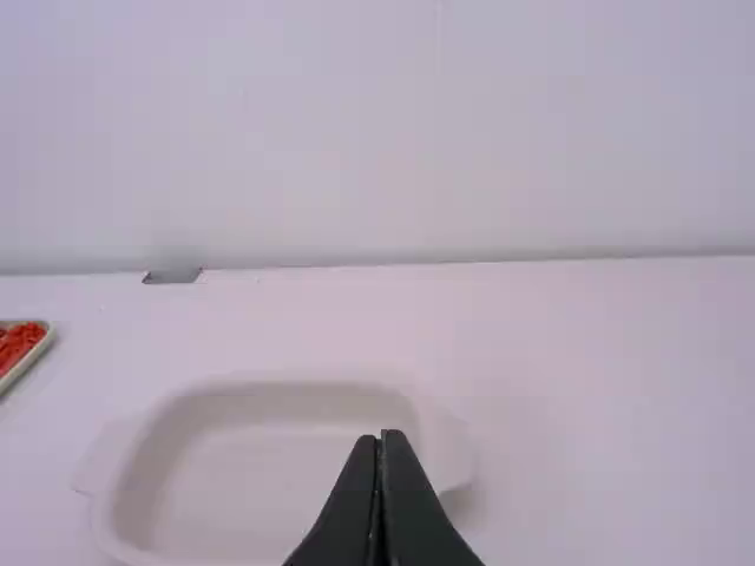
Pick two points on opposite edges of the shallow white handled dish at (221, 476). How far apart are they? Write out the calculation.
Actual span ≈ 20.7 cm
Edges: (95, 537), (422, 394)
Span in pixels = √((422 - 95)² + (537 - 394)²) = 357 px
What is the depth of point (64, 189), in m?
0.546
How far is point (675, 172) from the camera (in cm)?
55.7
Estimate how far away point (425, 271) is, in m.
0.565
